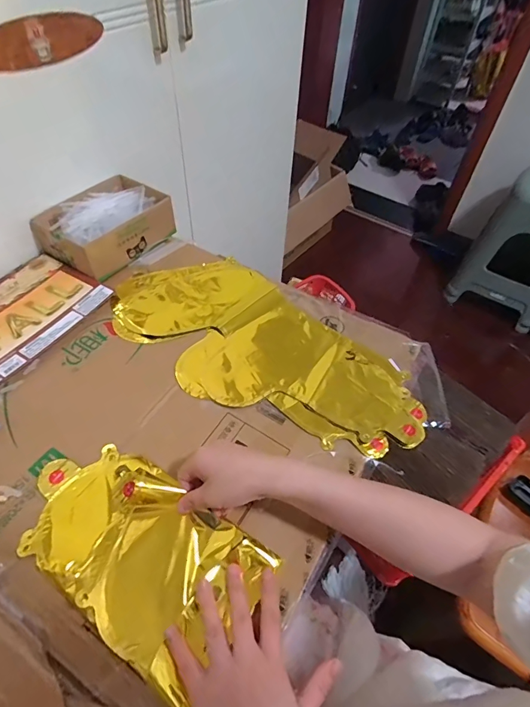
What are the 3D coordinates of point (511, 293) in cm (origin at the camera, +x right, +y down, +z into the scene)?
(104.4, -25.2, 166.1)

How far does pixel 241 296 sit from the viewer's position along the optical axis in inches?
23.13

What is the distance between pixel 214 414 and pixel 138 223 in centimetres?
35.3

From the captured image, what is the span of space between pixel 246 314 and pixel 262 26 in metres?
0.99

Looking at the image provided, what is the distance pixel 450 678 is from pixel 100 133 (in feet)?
3.07

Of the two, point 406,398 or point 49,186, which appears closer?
point 406,398

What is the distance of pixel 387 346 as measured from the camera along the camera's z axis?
551 millimetres

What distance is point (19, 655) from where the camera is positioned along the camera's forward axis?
0.33 metres

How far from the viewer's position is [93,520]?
1.290ft

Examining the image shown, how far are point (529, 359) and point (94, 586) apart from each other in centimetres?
189.9

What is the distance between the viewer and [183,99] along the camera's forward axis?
1.38m

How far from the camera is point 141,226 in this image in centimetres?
63.8

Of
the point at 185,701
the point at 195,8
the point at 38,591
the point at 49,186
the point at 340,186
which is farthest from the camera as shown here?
the point at 340,186

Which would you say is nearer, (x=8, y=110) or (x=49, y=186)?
(x=8, y=110)

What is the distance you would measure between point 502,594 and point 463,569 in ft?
0.19

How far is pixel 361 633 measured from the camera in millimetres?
491

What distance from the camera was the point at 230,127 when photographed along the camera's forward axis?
1367 millimetres

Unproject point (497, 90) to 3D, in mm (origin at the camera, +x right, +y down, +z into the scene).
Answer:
(956, -1079, 1610)

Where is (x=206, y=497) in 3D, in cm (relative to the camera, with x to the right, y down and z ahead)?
(-5.6, 13.8, 37.4)

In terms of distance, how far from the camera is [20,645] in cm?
33.5

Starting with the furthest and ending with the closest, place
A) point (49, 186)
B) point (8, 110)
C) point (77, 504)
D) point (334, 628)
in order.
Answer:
point (49, 186), point (8, 110), point (334, 628), point (77, 504)

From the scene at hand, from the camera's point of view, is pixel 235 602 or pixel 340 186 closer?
pixel 235 602

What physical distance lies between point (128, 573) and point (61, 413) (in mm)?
210
